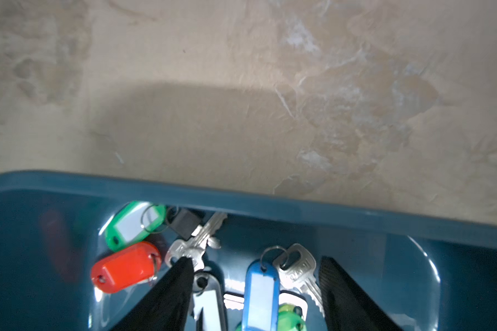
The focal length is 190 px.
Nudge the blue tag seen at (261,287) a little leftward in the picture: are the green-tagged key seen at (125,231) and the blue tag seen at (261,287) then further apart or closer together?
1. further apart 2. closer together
2.
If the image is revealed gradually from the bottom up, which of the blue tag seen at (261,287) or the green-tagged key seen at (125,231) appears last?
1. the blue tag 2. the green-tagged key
2.
